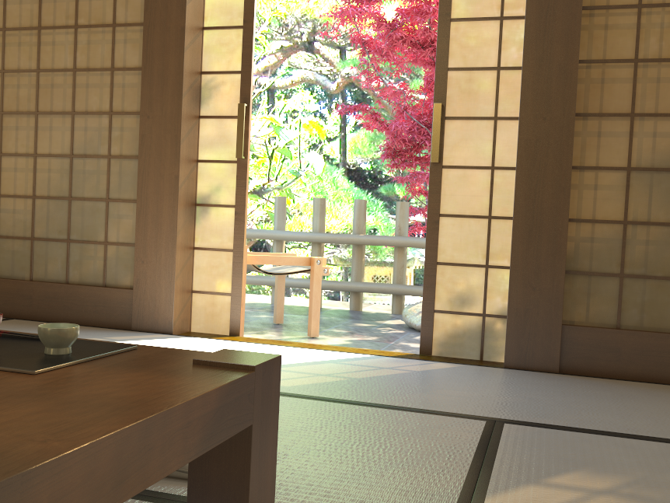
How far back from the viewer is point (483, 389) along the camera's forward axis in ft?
9.05

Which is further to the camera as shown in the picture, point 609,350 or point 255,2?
point 255,2

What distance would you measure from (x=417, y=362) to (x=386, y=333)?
5.64ft

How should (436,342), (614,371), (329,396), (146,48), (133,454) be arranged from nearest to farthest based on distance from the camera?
(133,454)
(329,396)
(614,371)
(436,342)
(146,48)

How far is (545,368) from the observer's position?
3.22 meters

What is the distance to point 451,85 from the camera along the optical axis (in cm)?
354

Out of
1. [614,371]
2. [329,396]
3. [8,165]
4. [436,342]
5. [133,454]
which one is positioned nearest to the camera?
[133,454]

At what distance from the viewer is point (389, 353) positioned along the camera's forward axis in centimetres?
357

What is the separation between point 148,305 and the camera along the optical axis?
12.6 ft

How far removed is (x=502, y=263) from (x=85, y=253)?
2.39 meters

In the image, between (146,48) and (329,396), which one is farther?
(146,48)

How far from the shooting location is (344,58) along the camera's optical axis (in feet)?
32.2

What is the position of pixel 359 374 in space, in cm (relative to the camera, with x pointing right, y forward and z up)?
(11, 295, -53)

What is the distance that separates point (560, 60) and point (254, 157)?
6986mm

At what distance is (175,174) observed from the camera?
379cm

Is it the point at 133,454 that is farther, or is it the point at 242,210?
the point at 242,210

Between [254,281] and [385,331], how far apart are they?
1.90 metres

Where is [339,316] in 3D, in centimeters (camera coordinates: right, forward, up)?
(4, 590, -55)

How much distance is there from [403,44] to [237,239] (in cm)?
310

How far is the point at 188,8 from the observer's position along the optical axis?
3786 mm

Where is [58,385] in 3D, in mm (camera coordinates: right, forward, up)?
(-436, 1100, -211)

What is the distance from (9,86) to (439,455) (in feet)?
11.8

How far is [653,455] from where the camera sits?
1.98 metres
